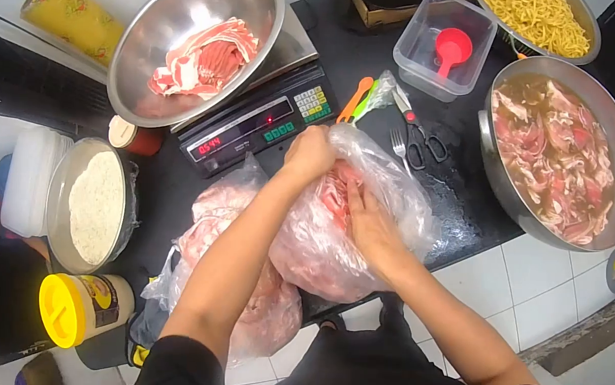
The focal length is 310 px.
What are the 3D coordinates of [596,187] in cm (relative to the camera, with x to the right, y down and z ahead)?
(59.8, -4.1, 43.9)

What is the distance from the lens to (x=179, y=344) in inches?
9.45

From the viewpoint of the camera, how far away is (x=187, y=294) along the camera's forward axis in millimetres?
304

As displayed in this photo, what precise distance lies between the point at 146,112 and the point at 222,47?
0.231m

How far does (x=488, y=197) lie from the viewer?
583 mm

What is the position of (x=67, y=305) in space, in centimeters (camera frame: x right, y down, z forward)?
(-50.2, 20.7, 46.9)

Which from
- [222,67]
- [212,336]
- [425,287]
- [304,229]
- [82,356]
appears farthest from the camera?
[82,356]

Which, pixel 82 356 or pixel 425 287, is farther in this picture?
pixel 82 356

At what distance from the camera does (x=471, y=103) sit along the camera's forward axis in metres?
0.606

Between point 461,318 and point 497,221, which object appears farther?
point 497,221

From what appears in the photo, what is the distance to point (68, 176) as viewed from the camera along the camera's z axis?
0.712 m

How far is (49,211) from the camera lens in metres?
0.656

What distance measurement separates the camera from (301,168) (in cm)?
39.3

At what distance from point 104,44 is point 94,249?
52.4 cm

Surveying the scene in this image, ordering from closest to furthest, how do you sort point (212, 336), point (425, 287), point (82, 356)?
point (212, 336) → point (425, 287) → point (82, 356)

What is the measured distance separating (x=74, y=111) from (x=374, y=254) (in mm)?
657

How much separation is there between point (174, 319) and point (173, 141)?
553mm

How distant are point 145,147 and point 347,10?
0.602 meters

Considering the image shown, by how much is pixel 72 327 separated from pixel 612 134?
1232 millimetres

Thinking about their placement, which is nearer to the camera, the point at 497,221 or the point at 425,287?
the point at 425,287

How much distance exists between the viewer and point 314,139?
41.5cm

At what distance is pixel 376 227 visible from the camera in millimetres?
407

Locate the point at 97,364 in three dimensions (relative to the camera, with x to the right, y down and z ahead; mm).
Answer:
(-640, 477, 666)
